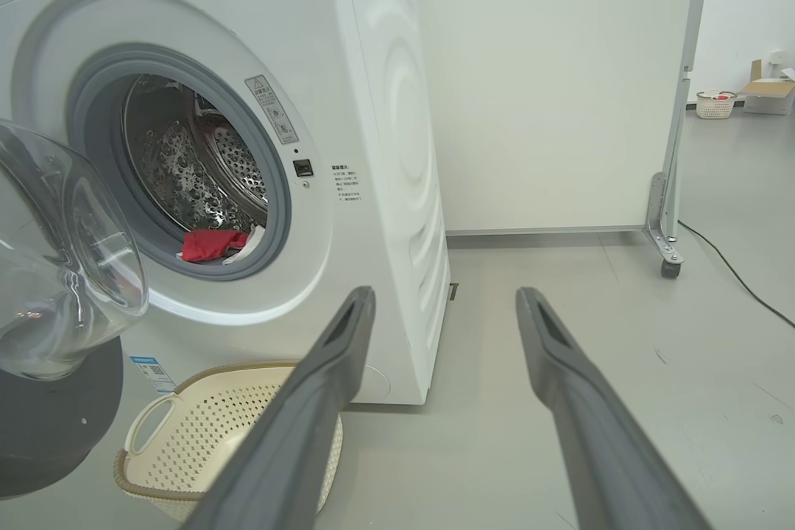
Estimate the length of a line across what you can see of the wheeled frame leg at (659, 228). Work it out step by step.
Real size ≈ 26.1 cm
Opposite edges: (651, 185), (669, 277)
Apparent size = √((669 - 651)² + (277 - 185)²) = 94 px
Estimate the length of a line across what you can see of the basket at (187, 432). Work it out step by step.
Real size ≈ 23.9 cm
Opposite edges: (140, 498), (235, 365)
Apparent size = √((235 - 140)² + (498 - 365)²) = 163 px
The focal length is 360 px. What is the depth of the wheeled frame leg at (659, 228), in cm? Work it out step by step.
Depth = focal length · real size / apparent size = 360 · 26.1 / 94 = 100.0 cm
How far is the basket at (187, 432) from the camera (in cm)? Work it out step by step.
Depth = focal length · real size / apparent size = 360 · 23.9 / 163 = 52.8 cm
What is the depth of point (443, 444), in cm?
61.1
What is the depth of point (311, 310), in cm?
55.6
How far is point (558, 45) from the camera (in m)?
0.82
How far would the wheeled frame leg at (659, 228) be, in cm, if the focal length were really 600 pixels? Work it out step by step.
Depth = focal length · real size / apparent size = 600 · 26.1 / 94 = 166.6 cm
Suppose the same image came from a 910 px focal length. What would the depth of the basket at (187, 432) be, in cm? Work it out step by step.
Depth = focal length · real size / apparent size = 910 · 23.9 / 163 = 133.4 cm
